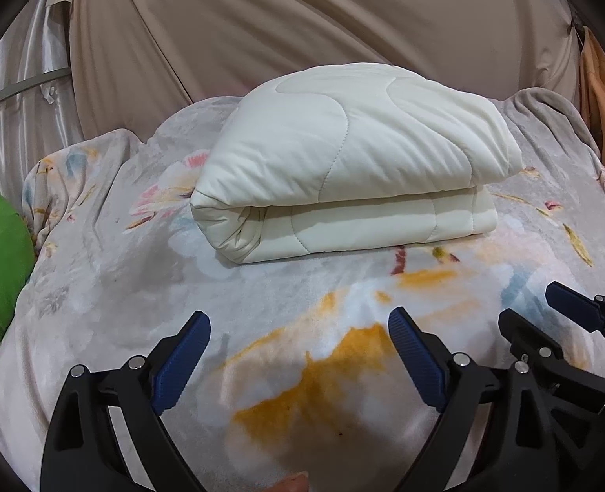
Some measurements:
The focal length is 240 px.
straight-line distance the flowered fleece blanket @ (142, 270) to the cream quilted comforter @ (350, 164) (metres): 0.207
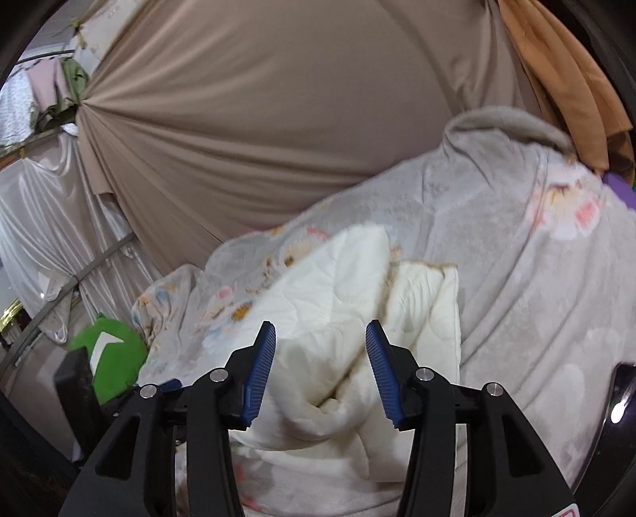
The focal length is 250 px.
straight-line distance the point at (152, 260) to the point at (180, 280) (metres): 0.203
